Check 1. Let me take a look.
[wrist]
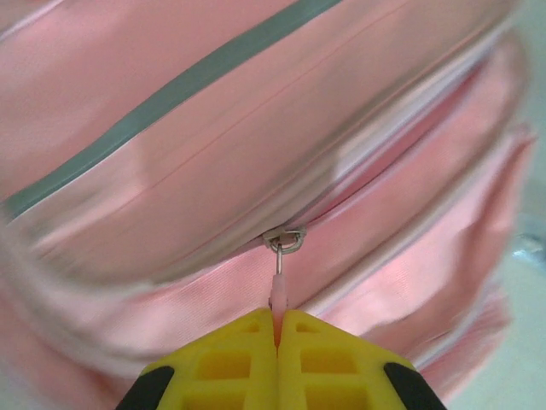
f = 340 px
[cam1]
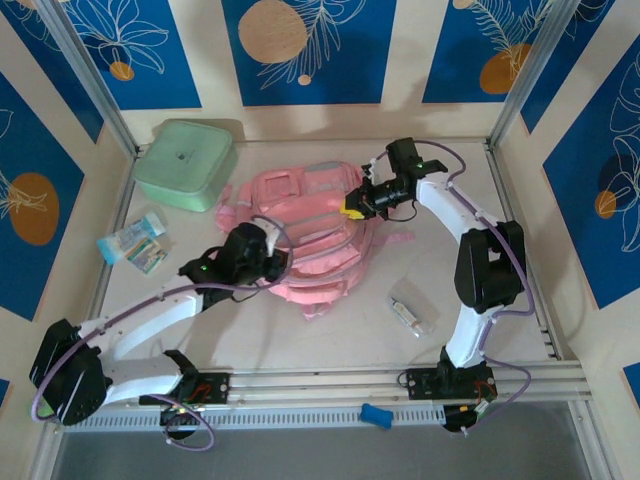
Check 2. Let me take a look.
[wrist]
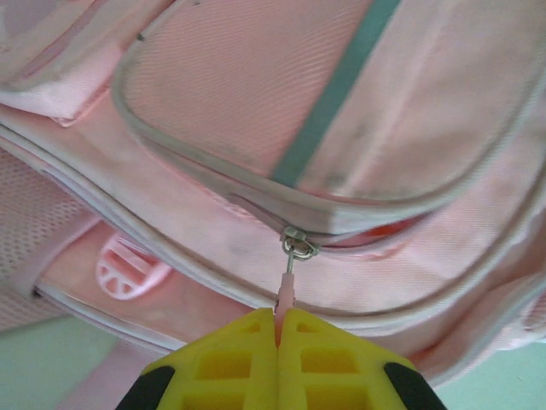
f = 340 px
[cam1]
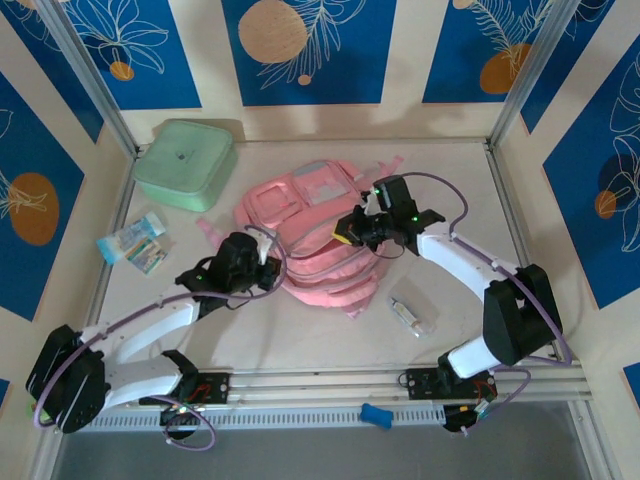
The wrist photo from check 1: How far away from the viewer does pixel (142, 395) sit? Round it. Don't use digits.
Six centimetres

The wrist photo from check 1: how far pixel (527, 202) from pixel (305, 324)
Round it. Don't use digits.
Thirty-three centimetres

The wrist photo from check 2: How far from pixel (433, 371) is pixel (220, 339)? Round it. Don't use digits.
Thirteen centimetres

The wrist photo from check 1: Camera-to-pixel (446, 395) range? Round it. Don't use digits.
Twenty-four centimetres

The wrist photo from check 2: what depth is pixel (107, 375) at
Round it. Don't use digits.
Eighteen centimetres

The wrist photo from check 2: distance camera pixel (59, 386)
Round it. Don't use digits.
Seventeen centimetres

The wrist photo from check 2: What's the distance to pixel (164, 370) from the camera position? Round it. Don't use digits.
Six centimetres

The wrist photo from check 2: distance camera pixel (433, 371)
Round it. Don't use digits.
Sixteen centimetres

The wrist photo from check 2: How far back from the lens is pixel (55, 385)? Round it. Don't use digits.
Seventeen centimetres

